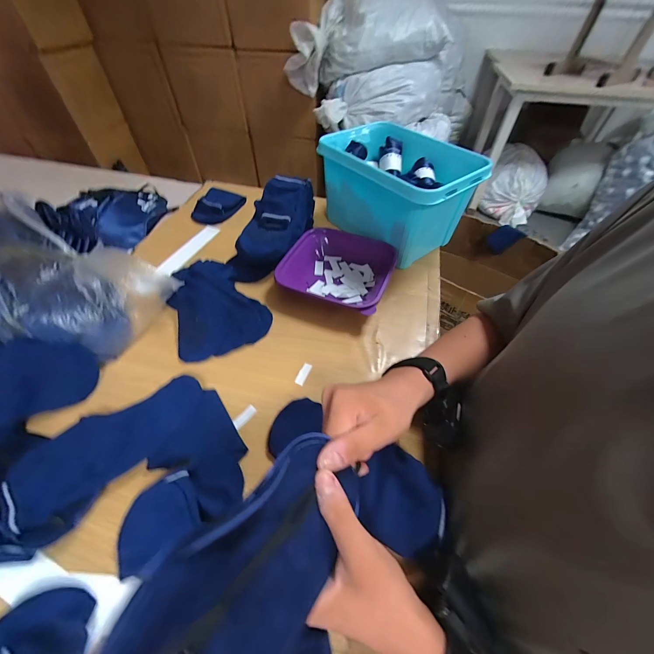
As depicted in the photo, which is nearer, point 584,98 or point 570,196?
point 584,98

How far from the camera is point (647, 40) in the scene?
4.762ft

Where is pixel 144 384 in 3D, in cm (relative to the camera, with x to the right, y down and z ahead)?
(-24.8, 7.8, 38.5)

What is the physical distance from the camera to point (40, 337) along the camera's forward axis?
354 millimetres

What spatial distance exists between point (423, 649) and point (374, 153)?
719 millimetres

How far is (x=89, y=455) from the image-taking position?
0.296 m

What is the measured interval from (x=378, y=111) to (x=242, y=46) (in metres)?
0.742

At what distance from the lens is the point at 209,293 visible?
16.91 inches

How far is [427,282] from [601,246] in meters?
0.303

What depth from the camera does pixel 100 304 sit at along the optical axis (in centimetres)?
36.5

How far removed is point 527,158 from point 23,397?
2671mm

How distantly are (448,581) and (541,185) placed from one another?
2.437 metres

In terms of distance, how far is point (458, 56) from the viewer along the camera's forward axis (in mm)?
1811

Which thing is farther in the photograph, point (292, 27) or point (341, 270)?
point (292, 27)

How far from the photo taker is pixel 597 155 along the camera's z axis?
181.0 cm

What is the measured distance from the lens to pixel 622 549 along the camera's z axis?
0.144 m

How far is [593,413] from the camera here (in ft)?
0.549

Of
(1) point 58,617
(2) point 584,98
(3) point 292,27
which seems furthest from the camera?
(2) point 584,98

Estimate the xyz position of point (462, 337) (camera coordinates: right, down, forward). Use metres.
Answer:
(0.167, 0.013, 0.350)

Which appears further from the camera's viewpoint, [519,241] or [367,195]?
[519,241]

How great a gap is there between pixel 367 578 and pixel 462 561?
0.372ft

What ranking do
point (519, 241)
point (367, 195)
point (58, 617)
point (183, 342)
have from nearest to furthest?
point (58, 617) < point (183, 342) < point (367, 195) < point (519, 241)

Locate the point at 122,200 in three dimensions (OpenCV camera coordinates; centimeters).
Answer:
(-45.5, -28.3, 63.1)
